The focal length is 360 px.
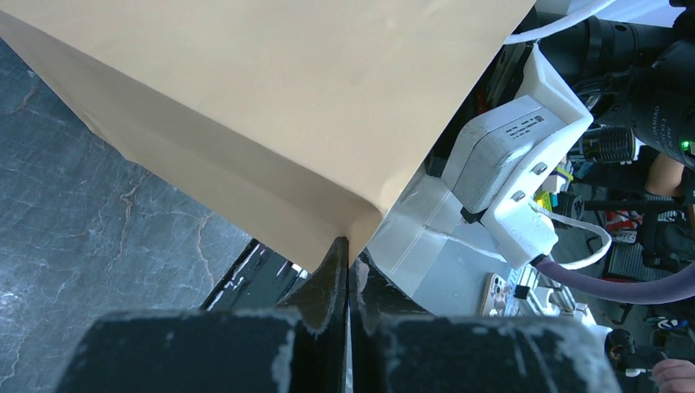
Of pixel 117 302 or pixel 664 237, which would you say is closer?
pixel 117 302

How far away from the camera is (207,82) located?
5.39 inches

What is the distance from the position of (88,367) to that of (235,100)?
0.117 metres

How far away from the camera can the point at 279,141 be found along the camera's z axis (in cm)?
12.6

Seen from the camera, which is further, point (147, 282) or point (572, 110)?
point (147, 282)

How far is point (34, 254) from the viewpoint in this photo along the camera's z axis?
25.2cm

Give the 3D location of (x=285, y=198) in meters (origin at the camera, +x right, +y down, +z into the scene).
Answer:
(-0.028, 0.000, 0.147)

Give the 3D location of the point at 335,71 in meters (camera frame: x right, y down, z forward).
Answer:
(-0.007, -0.049, 0.139)

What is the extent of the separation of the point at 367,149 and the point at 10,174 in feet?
0.892

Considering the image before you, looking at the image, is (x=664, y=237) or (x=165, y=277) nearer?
(x=165, y=277)

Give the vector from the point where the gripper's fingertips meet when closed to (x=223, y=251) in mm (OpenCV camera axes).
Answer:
(-123, 34, 191)

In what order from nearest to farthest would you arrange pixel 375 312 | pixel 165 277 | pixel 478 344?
pixel 478 344
pixel 375 312
pixel 165 277

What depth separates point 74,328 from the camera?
0.266 metres

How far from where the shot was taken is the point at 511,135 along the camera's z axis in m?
0.138

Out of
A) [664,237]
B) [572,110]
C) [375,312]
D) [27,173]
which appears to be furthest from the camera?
[664,237]

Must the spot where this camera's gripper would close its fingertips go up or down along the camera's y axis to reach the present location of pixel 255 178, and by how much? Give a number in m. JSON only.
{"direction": "up", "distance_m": 0.027}

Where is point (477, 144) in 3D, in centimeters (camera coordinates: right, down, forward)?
(4.9, -2.1, 14.1)

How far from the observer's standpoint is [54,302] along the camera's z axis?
0.258 meters

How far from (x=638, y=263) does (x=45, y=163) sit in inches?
175.41

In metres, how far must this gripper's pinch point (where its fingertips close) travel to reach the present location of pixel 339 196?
0.033

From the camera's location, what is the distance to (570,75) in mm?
189

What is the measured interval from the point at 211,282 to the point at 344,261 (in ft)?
0.866

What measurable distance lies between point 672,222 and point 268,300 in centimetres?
421.8

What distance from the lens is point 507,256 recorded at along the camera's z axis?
16.3cm

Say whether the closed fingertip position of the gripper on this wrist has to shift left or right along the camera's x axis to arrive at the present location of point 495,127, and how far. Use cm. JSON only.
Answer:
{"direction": "right", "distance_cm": 5.9}

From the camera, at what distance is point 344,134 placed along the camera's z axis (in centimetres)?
12.7

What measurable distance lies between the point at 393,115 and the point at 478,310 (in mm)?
589
